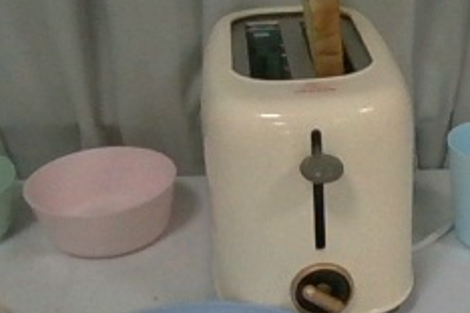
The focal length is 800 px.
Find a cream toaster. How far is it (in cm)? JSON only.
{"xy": [308, 153], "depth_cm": 46.2}
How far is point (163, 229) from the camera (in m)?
0.644
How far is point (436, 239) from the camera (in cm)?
62.9
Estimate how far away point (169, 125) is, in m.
0.684
